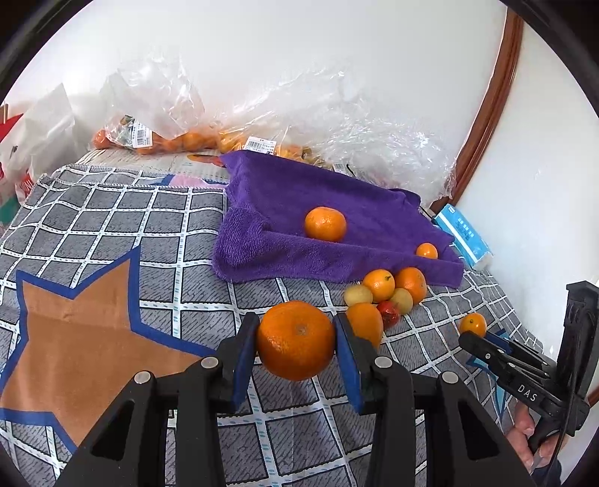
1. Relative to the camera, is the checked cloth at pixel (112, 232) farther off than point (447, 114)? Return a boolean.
false
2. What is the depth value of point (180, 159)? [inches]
The depth is 11.7 inches.
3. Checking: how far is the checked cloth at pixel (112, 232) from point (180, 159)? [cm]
approx 19.0 centimeters
